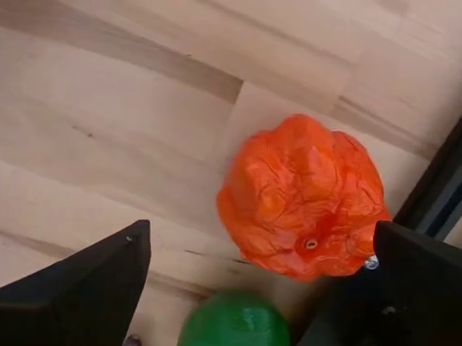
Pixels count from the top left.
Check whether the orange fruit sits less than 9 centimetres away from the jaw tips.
yes
